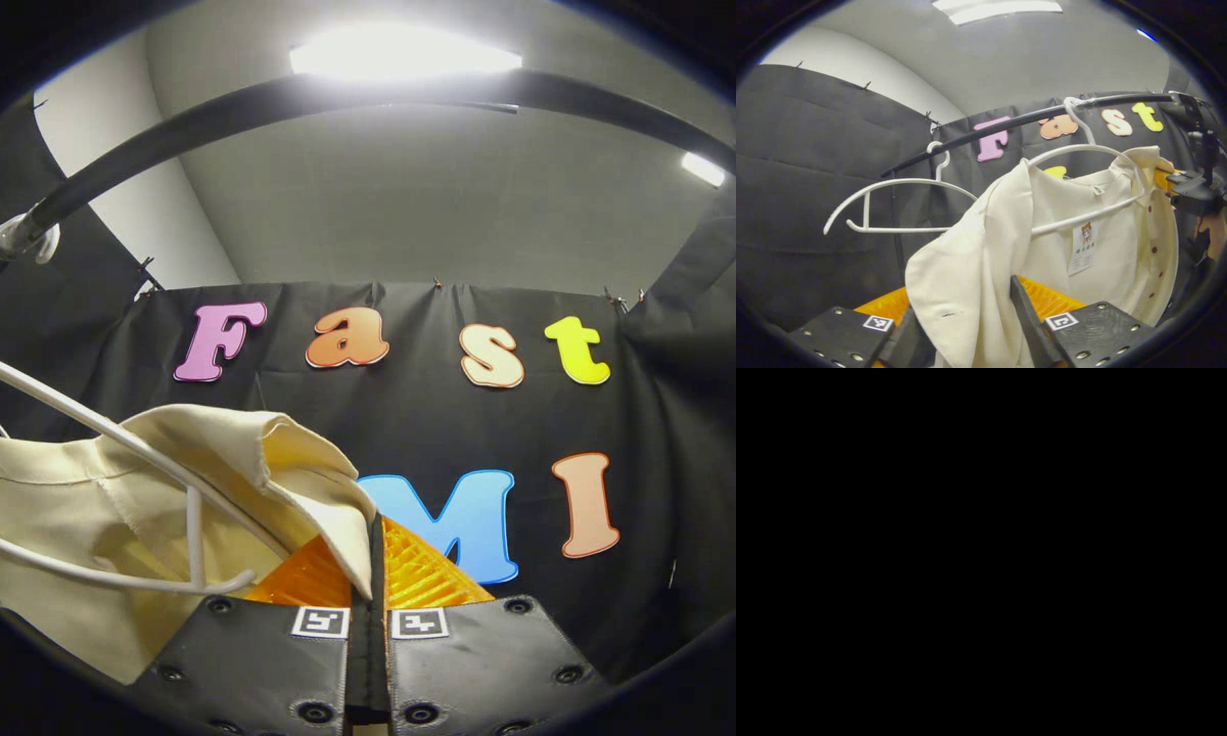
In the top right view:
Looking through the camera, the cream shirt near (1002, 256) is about 0.119 m away.
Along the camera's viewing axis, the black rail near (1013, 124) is 0.281 m out.
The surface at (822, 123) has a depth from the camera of 0.559 m.
